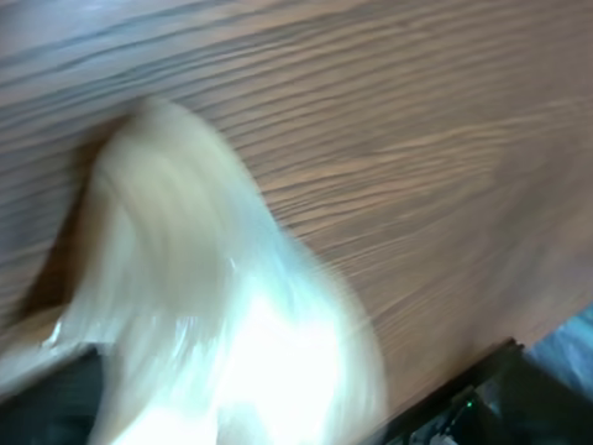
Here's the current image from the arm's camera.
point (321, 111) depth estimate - 0.269 m
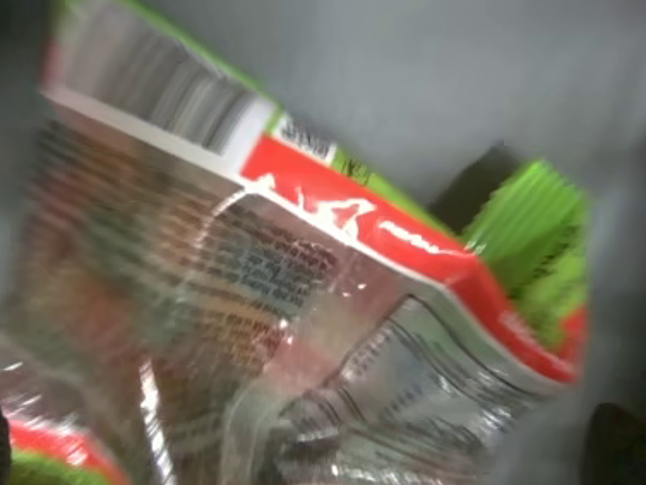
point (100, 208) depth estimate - 0.125 m
